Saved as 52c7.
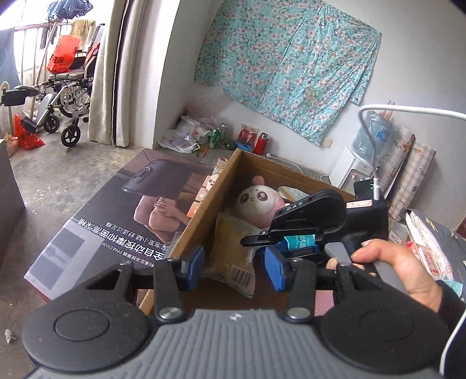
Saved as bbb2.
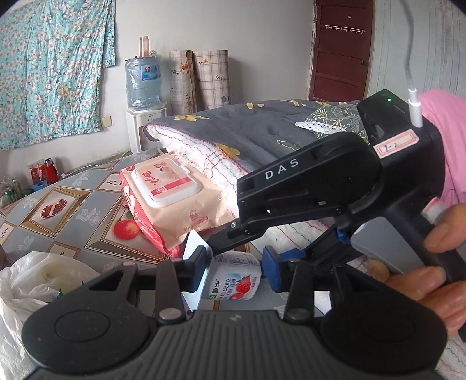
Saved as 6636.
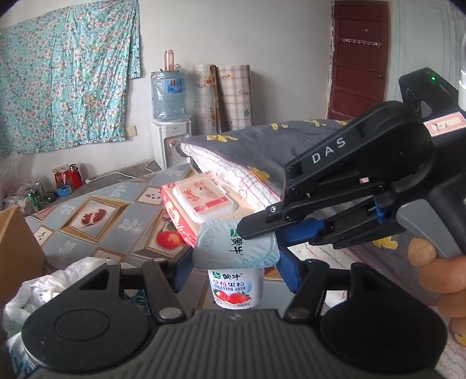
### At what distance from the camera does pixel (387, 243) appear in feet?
0.9

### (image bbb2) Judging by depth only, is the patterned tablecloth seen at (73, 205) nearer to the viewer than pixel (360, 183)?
no

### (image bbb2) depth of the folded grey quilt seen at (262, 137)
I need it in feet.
1.5

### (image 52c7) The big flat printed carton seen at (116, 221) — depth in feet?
1.3

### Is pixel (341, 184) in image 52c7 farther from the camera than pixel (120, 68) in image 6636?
yes

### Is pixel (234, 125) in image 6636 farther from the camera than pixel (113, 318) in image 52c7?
yes

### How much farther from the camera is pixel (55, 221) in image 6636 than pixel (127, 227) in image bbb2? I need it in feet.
0.2

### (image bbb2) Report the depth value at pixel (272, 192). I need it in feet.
0.4

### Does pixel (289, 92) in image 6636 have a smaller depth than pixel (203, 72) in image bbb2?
no

